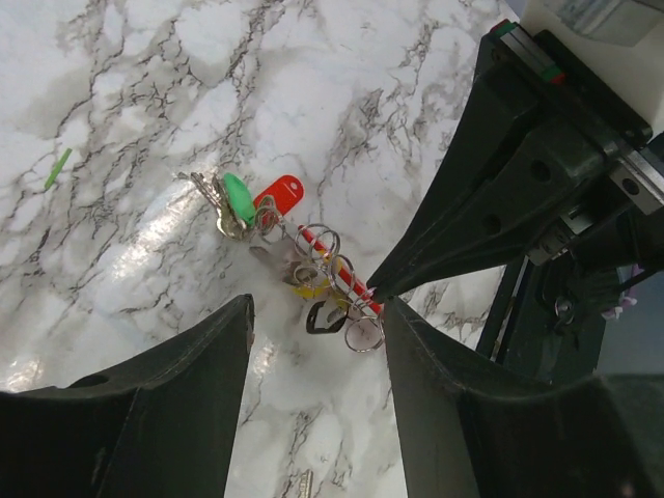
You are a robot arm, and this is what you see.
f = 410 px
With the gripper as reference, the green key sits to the left.
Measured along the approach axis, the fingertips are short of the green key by 11.3 centimetres.
